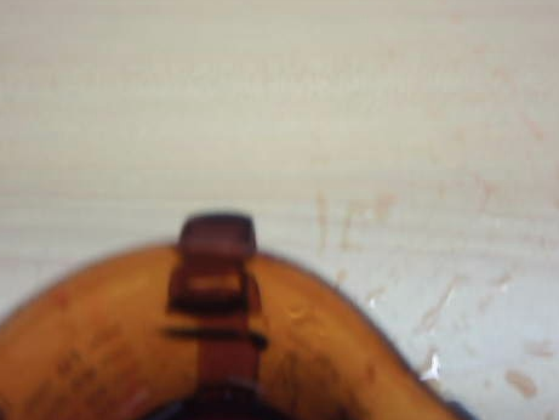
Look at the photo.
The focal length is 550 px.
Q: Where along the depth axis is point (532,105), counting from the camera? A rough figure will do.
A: approx. 7 inches
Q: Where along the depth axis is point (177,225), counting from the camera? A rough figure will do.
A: approx. 6 inches
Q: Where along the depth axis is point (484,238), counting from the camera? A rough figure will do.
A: approx. 6 inches
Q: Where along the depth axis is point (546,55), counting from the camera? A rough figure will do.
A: approx. 8 inches
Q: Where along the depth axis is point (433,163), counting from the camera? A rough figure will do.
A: approx. 7 inches
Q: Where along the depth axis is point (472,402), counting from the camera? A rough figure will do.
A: approx. 5 inches
